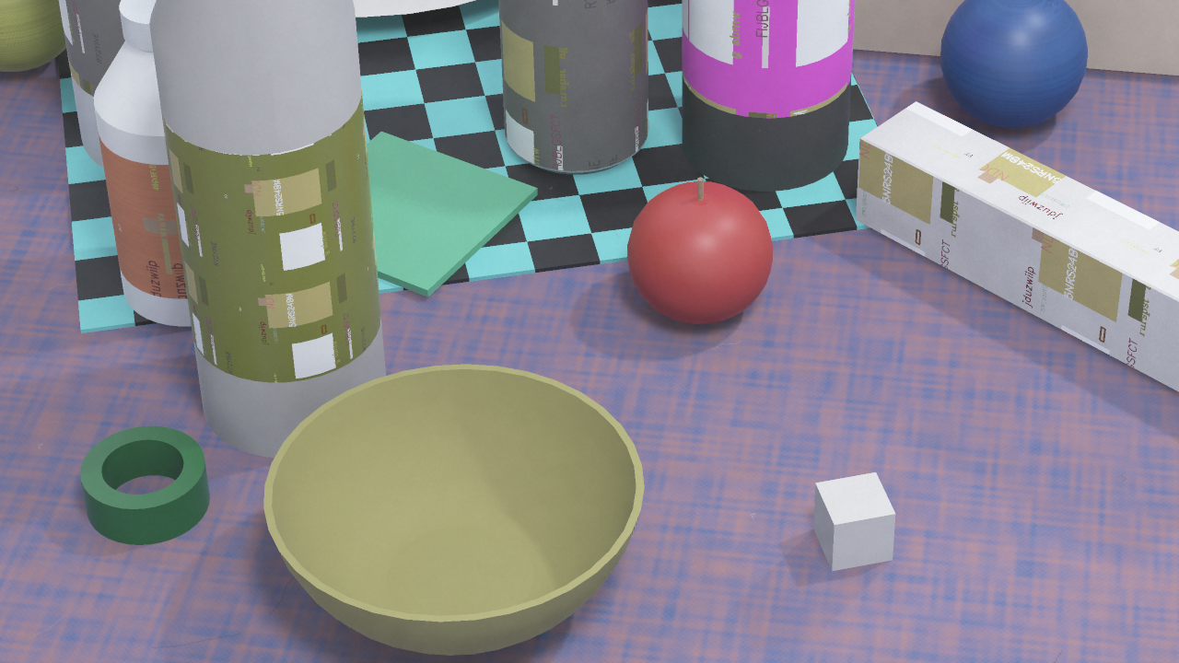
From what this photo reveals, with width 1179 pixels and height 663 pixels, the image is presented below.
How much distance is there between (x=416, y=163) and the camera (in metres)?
1.285

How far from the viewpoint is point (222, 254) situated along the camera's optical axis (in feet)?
3.540

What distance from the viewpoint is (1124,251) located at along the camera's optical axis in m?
1.157

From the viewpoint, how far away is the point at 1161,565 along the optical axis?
108.3 cm

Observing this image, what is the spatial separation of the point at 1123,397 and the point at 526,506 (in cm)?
25.3

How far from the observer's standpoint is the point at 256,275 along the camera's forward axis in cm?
108.1

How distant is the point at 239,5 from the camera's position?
101.5cm

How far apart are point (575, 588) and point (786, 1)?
1.041ft

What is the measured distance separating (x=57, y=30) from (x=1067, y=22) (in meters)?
0.467

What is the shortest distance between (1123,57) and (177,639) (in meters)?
0.545

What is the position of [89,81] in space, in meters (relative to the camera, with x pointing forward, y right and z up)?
(1.263, -0.223, 0.111)

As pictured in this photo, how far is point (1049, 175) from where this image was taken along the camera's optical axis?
3.931ft

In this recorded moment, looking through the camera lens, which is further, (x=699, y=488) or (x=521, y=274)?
(x=521, y=274)

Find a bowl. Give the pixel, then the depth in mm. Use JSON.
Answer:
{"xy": [454, 505], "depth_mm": 1108}

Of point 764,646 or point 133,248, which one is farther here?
point 133,248

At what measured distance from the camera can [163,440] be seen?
3.678 ft

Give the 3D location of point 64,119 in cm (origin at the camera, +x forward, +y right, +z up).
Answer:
(132.4, -24.5, 9.9)

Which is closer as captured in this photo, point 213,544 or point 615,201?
point 213,544
